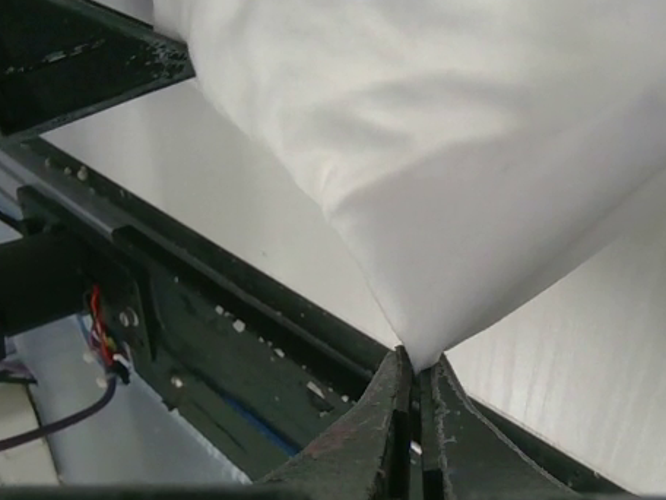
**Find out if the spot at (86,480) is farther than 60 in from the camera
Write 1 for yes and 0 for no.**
0

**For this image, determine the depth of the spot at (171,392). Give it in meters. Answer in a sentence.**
The distance from the camera to the spot at (171,392) is 0.447 m.

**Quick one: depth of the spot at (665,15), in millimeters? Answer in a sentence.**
Measured from the camera, the spot at (665,15) is 124 mm away.

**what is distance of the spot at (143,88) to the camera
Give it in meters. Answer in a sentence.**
From the lens, the spot at (143,88) is about 0.276 m away.

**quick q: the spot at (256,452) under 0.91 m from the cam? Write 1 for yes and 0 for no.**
1

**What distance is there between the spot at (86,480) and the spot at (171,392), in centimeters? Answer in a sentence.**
The spot at (171,392) lies at a distance from the spot at (86,480) of about 43.9 cm.

